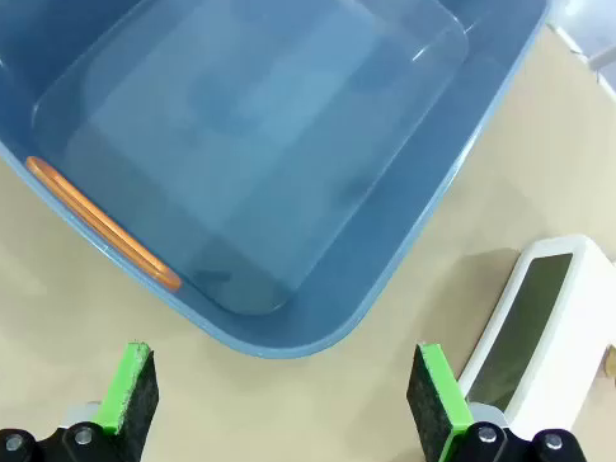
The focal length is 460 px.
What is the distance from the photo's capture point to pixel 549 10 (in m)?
0.213

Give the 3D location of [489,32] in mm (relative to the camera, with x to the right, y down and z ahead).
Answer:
(121, -129, 267)

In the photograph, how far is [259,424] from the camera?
24.5 centimetres

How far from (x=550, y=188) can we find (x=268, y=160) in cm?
21.3

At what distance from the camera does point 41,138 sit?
0.225 metres

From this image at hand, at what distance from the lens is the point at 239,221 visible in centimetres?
25.0

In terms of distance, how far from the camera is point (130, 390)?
0.105 meters

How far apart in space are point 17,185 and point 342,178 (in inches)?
7.47

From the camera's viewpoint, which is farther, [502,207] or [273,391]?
[502,207]

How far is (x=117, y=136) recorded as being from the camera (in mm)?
237

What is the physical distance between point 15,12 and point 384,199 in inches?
7.91

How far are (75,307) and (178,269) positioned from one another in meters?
0.063

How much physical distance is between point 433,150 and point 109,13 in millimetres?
197

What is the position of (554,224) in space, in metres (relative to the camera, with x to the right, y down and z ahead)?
(0.184, -0.005, 0.310)

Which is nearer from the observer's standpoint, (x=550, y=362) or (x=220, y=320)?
(x=220, y=320)

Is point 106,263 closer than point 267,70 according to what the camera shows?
Yes

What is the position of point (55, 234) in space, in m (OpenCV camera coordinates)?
(-0.140, 0.002, 0.229)

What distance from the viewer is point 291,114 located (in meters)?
0.264

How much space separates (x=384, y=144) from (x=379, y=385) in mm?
146

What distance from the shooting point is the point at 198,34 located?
10.04 inches

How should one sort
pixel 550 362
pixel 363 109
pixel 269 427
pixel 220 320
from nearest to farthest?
1. pixel 220 320
2. pixel 550 362
3. pixel 269 427
4. pixel 363 109

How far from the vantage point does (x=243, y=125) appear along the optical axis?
0.840ft

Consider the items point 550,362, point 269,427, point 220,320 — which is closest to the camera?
point 220,320
